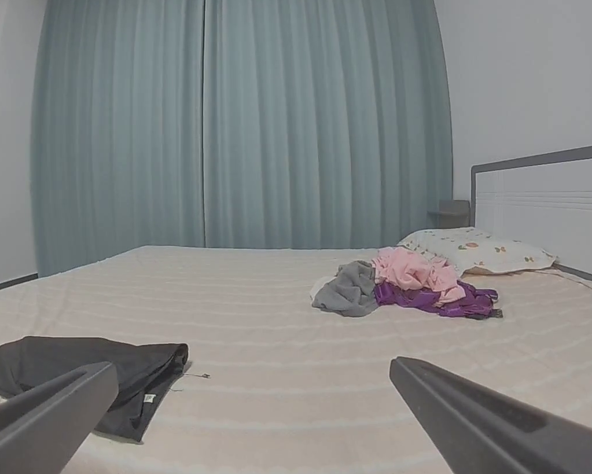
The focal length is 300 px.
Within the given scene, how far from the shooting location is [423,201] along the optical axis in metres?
1.945

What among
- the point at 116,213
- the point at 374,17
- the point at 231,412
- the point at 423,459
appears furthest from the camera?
the point at 116,213

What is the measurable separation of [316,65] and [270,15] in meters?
0.506

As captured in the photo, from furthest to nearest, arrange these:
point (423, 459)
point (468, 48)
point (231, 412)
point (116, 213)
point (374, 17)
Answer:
point (116, 213) → point (374, 17) → point (468, 48) → point (231, 412) → point (423, 459)

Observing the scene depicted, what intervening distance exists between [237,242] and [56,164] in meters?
1.693

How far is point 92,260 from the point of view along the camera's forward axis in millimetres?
2040

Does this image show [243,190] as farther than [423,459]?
Yes

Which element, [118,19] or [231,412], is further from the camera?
[118,19]

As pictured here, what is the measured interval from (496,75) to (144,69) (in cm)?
225.3

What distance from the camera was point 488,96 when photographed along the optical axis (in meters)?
1.415

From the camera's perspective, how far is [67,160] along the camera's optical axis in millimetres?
1938

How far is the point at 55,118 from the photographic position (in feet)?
6.211

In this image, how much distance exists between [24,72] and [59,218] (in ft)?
4.486

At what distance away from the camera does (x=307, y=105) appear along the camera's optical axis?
1849mm

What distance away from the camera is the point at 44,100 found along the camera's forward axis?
6.142 ft

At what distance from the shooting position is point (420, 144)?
6.188ft

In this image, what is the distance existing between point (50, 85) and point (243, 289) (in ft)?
8.511

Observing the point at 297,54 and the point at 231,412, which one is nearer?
the point at 231,412

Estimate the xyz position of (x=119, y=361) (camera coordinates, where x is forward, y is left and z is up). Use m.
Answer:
(0.411, 0.275, -0.205)

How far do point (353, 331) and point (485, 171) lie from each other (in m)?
1.348

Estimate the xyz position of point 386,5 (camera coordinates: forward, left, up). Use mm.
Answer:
(1743, -688, 1582)

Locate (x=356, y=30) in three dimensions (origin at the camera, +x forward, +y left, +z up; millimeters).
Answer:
(1774, -451, 1375)

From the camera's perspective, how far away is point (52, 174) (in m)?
1.958
